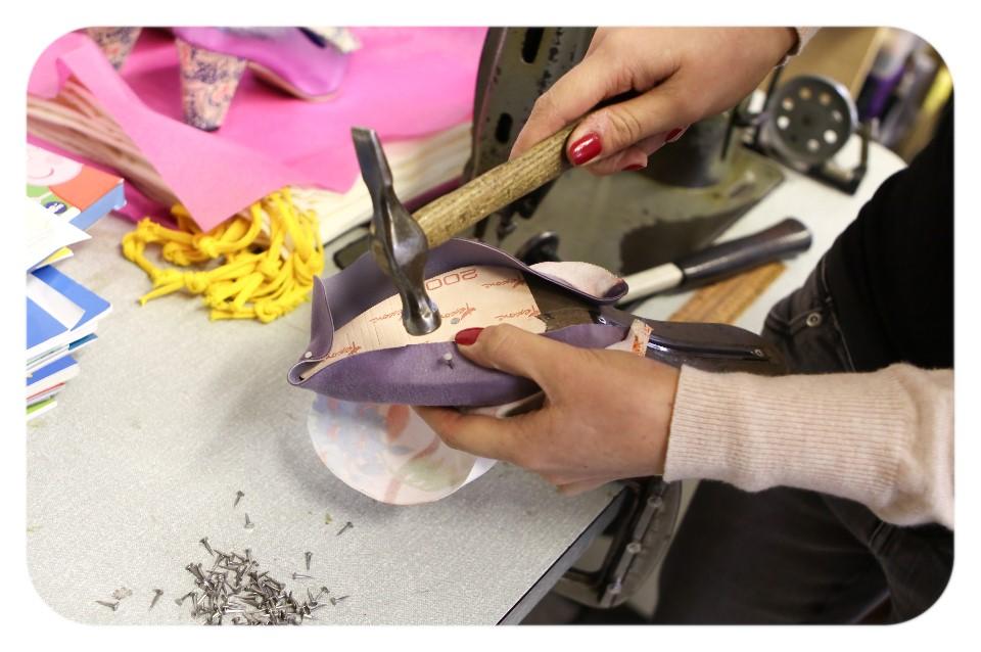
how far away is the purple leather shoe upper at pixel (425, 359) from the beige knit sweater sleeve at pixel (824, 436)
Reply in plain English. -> approx 240 millimeters
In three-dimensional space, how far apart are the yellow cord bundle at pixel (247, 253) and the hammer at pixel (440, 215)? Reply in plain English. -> They're about 268 millimeters apart.
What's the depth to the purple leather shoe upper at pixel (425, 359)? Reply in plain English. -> The camera is 688 millimeters from the purple leather shoe upper at pixel (425, 359).
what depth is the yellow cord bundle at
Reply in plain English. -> Approximately 866 millimeters.
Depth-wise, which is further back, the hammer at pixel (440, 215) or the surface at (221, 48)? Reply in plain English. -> The surface at (221, 48) is deeper.
